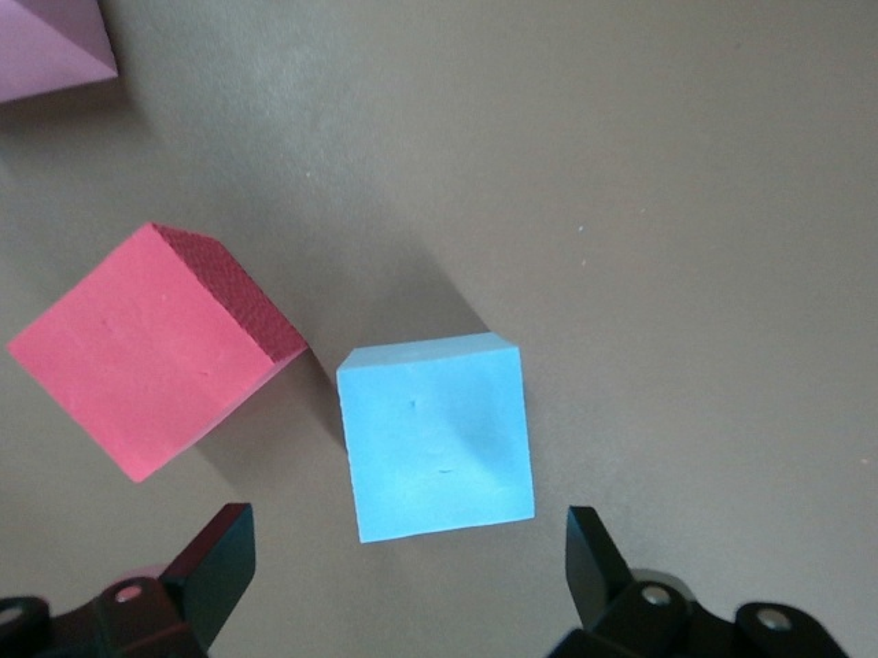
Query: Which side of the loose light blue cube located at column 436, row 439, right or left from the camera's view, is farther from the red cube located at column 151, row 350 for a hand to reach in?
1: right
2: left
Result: 1
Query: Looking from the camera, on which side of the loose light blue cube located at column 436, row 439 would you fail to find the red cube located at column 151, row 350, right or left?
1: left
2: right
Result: 2
